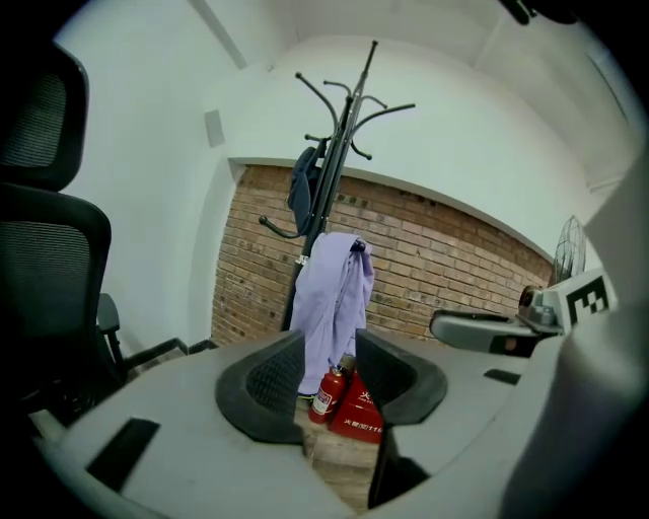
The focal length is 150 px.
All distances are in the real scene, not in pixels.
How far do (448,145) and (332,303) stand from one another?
963mm

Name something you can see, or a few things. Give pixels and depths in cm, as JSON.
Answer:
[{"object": "black coat rack", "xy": [339, 132], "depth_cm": 36.2}, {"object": "dark garment", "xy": [302, 193], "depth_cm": 35.6}]

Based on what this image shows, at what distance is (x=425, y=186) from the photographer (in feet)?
1.958

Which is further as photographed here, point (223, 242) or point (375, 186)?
point (223, 242)

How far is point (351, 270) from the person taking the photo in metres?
0.360

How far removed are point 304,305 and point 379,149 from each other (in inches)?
30.05

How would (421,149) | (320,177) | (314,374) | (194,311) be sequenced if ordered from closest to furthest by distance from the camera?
(314,374) < (320,177) < (421,149) < (194,311)

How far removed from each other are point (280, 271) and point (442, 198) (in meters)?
0.947

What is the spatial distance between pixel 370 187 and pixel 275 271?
28.37 inches

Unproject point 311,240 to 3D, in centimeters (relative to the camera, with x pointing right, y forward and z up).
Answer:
(-3.8, 39.7, 4.6)

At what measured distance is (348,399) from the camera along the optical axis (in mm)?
615

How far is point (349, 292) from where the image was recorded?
0.358 meters

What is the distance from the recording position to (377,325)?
2.531ft

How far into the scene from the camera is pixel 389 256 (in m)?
0.765

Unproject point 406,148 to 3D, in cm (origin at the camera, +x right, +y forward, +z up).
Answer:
(39.0, 60.4, 53.7)

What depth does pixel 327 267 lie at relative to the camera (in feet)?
1.008

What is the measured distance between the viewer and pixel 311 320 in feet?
0.994

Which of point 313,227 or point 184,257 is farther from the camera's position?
point 184,257
